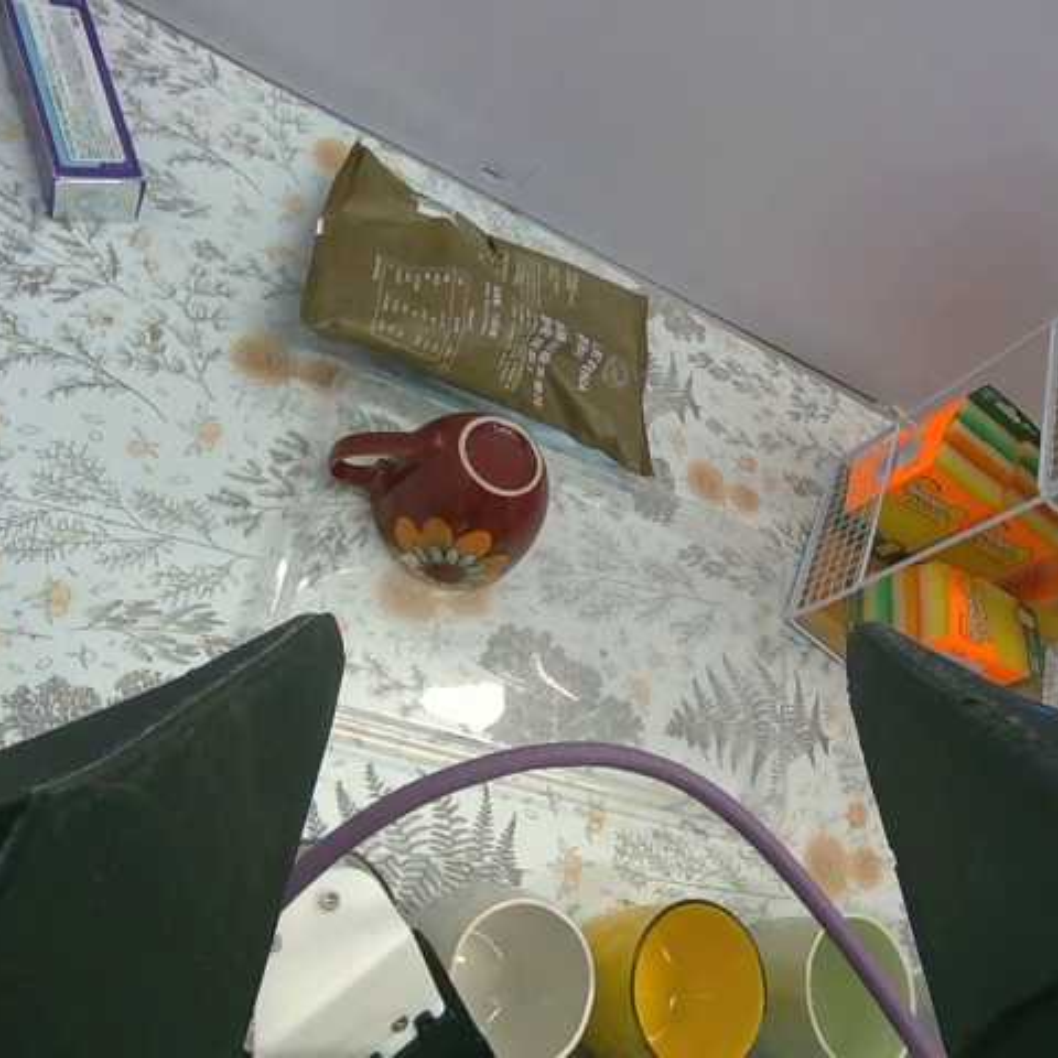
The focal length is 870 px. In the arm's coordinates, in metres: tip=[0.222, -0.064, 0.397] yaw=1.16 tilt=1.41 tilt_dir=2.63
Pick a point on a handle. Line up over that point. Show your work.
Handle: pixel (380, 450)
Spot straight below the gripper: (201, 876)
Error right in the picture ≈ 0.042 m
Error up in the picture ≈ 0.241 m
Picture right, in the arm's axes = (cos(yaw), sin(yaw)) = (cos(1.16), sin(1.16)) = (0.399, 0.917)
Picture up, in the arm's axes = (-sin(yaw), cos(yaw)) = (-0.917, 0.399)
Move = error right × picture right + error up × picture up = 0.042 × (0.399, 0.917) + 0.241 × (-0.917, 0.399) = (-0.204, 0.135) m
Target = tip + move = (0.222, -0.064) + (-0.204, 0.135) = (0.018, 0.071) m
Distance to move = √((-0.204)² + 0.135²) = 0.245 m
Lined up to begin with (within 0.02 m)? 0.245 ≥ 0.02, so no
